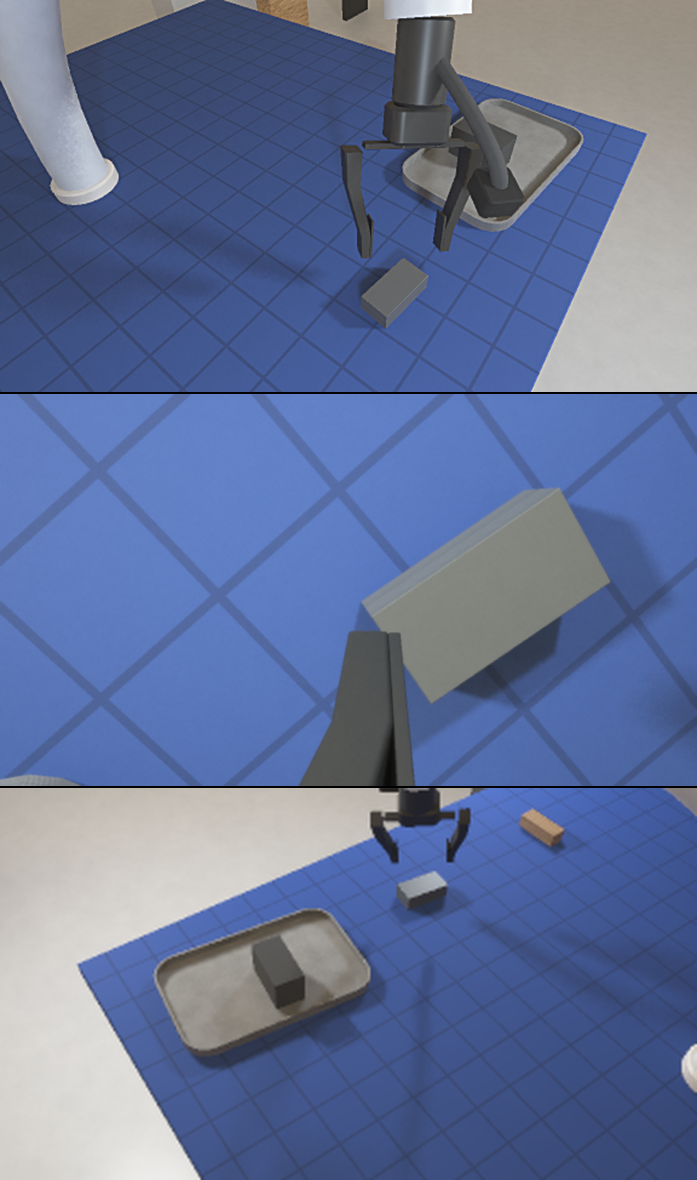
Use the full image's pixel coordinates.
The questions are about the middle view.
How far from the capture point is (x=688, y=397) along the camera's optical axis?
183mm

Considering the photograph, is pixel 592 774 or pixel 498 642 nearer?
pixel 498 642

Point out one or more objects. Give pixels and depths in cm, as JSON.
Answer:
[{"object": "block", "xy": [488, 589], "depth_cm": 16.0}]

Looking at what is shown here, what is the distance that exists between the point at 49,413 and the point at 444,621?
148mm

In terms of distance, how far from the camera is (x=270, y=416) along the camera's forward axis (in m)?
0.17

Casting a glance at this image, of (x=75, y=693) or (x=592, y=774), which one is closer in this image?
(x=75, y=693)

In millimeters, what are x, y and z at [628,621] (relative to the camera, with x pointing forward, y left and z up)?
(196, -114, -13)

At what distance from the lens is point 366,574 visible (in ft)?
0.59

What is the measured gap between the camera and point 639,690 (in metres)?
0.20

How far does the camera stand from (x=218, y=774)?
0.616 ft

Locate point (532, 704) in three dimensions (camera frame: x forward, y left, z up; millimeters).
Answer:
(198, -75, -47)

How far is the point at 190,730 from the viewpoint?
0.602 feet

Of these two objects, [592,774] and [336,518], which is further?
[592,774]

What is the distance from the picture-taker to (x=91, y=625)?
0.17 metres

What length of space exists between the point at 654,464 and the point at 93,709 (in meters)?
0.23

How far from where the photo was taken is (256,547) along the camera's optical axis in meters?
0.17

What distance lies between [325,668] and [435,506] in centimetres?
7.4

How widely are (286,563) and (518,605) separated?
0.271 feet
